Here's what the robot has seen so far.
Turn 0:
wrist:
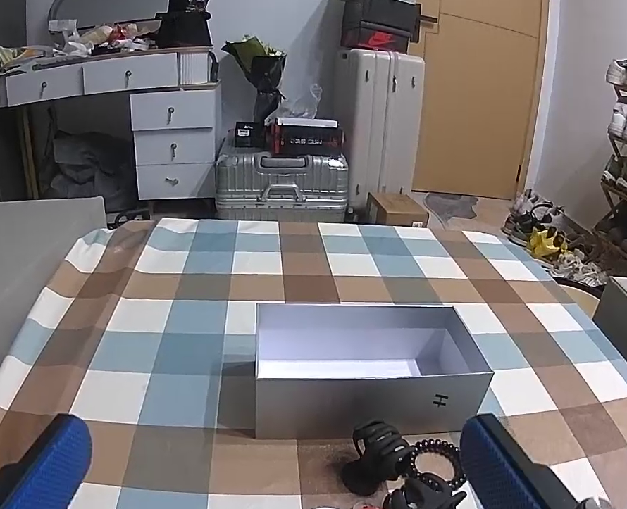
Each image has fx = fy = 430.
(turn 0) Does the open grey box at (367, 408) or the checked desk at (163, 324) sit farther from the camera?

the checked desk

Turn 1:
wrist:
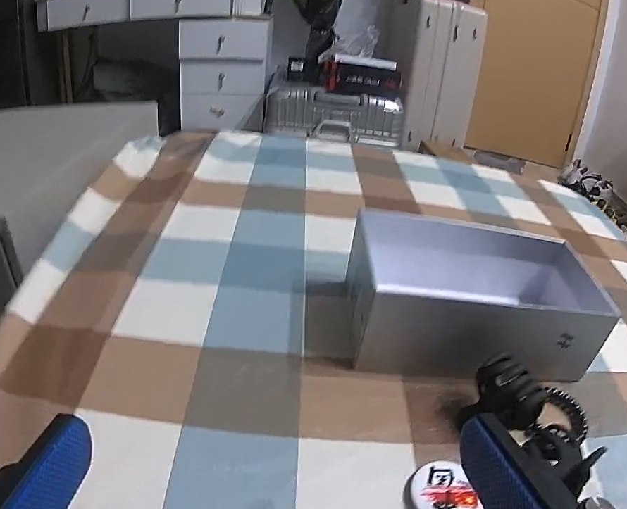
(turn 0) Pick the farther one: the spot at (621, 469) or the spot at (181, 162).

the spot at (181, 162)

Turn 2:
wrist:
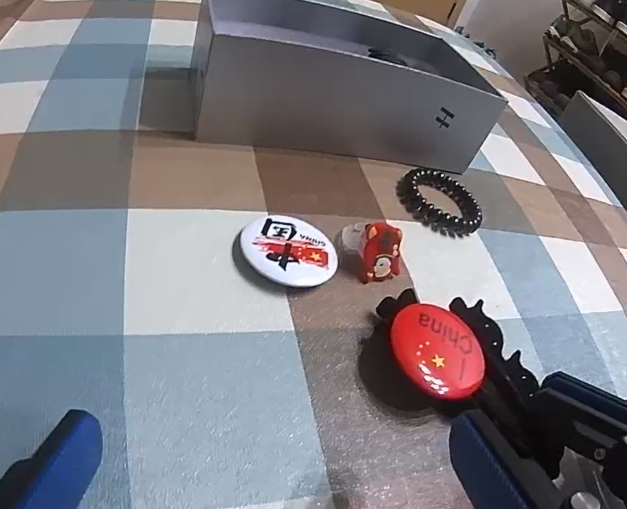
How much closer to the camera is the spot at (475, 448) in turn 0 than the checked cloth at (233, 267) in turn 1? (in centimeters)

24.5 cm

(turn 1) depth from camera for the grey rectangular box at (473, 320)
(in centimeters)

24.1 cm

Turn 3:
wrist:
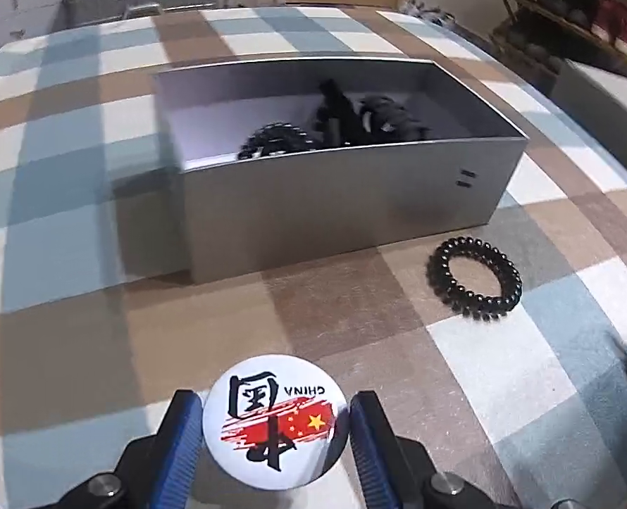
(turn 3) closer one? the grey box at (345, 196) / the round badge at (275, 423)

the round badge

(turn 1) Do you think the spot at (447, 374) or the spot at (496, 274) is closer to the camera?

the spot at (447, 374)

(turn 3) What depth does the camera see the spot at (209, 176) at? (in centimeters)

15.3 cm

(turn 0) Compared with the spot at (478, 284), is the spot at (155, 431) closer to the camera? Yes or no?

yes

